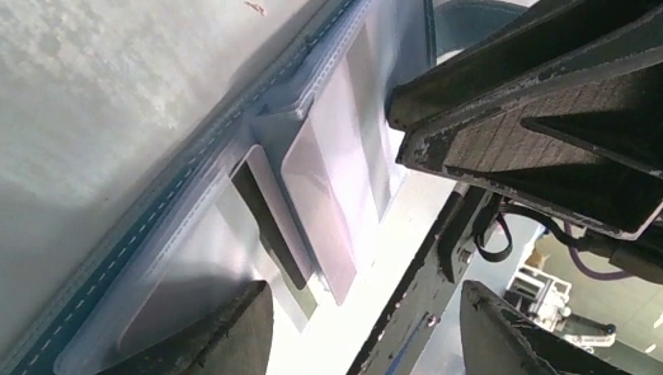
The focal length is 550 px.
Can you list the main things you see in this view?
Clear plastic holder with blue stitched edging, cards, black gripper parts, a cable, a pale surface
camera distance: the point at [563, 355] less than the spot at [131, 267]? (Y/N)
Y
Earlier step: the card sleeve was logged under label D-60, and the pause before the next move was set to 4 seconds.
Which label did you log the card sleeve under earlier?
D-60
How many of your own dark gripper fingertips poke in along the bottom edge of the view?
Two
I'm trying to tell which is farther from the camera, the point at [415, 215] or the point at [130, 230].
the point at [415, 215]
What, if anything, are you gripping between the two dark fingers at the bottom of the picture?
Nothing
